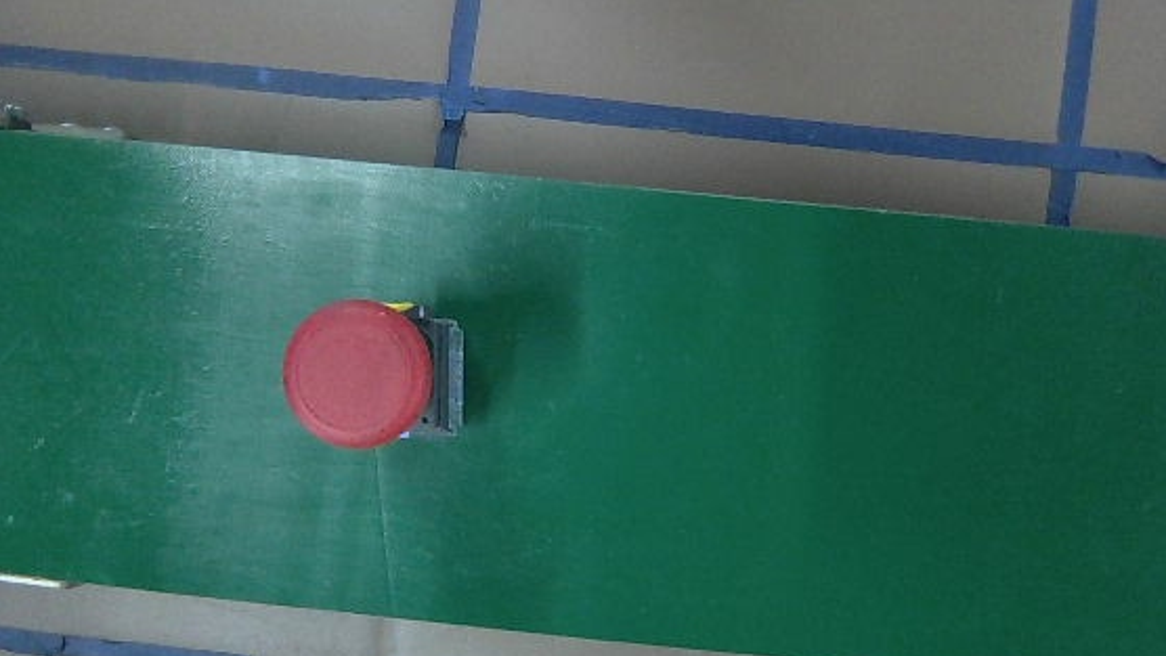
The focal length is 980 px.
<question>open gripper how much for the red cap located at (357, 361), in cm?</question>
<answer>4.0</answer>
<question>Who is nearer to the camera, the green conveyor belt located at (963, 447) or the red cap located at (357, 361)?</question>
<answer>red cap</answer>
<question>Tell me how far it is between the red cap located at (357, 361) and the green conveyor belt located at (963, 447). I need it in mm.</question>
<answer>194</answer>
